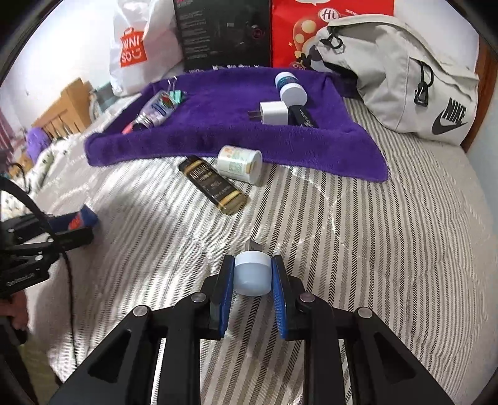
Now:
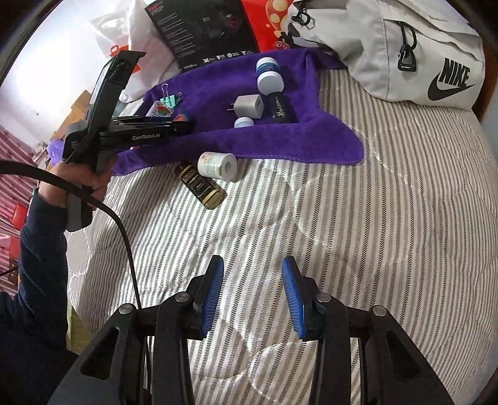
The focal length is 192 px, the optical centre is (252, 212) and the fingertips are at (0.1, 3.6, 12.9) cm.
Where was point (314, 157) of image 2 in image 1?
[348, 170]
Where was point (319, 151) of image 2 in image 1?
[354, 164]
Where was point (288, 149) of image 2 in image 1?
[324, 157]
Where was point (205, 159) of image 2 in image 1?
[230, 152]
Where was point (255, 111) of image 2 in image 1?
[285, 115]
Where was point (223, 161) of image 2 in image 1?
[254, 158]
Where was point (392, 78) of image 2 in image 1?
[406, 109]
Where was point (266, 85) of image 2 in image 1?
[290, 96]
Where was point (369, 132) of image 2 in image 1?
[387, 156]
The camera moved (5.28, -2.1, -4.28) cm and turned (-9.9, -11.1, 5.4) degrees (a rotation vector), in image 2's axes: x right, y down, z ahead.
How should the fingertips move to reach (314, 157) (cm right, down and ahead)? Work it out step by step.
Match in image 1: (348, 170)
Lens distortion: too large to triangulate
Estimated depth ≈ 17.5 cm
Right of the camera ≈ 6.0 cm
Down from the camera ≈ -5.3 cm
From the fingertips = (right, down, depth) − fingertips = (6.0, -5.3, 17.5) − (0.1, 3.6, 12.9) = (5.9, -8.9, 4.6) cm
Would the fingertips close on that exact spot? no
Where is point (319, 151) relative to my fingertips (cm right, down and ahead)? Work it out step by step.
Match in image 1: (354, 164)
Lens distortion: too large to triangulate
Estimated depth ≈ 16.8 cm
Right of the camera ≈ 6.3 cm
Down from the camera ≈ -5.8 cm
From the fingertips = (right, down, depth) − fingertips = (6.3, -5.8, 16.8) − (0.1, 3.6, 12.9) = (6.2, -9.4, 3.9) cm
Would the fingertips close on that exact spot? no
